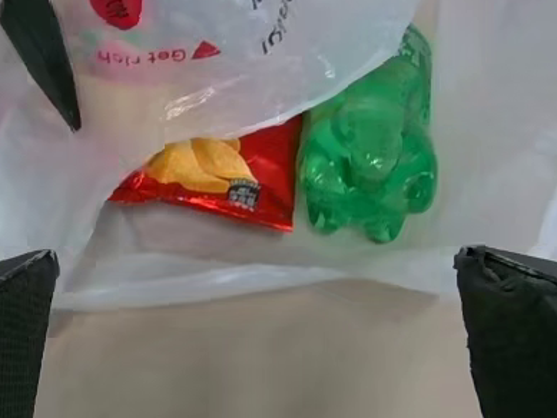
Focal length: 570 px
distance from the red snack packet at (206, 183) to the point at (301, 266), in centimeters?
~5.3 cm

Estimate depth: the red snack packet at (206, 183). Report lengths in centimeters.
~24.1 cm

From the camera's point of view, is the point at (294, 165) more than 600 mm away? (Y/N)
N

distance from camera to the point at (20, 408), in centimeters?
~7.7 cm

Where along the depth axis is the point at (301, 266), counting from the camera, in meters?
~0.236 m

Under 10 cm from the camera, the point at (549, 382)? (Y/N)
Y

